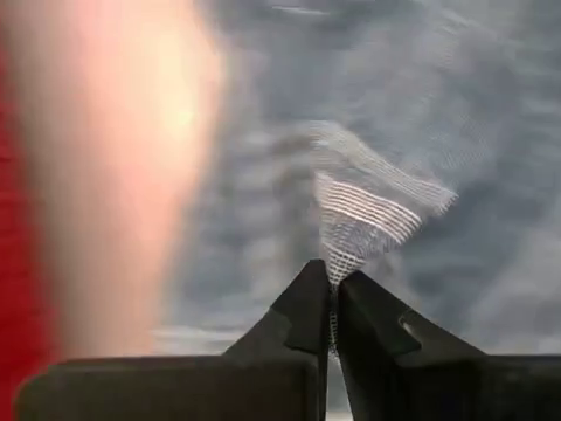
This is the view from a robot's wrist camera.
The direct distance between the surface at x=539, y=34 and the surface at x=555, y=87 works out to 1.0 in.
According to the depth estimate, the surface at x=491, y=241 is 7.4 in from the camera.
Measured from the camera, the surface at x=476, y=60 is 7.0 in away.
